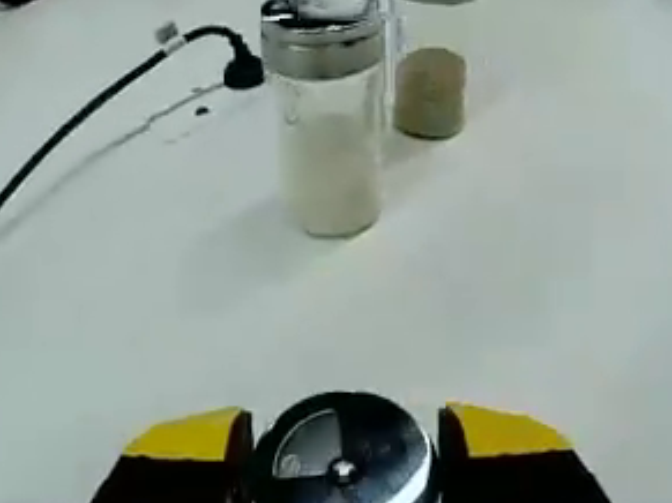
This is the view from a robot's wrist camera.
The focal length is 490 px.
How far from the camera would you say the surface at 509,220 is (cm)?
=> 26.3 cm
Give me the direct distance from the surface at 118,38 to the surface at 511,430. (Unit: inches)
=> 21.3 in
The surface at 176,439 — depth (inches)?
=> 3.6 in
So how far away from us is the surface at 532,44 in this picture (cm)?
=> 40.1 cm
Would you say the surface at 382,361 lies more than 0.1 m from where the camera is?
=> yes
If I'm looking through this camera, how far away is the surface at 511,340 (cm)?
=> 21.5 cm
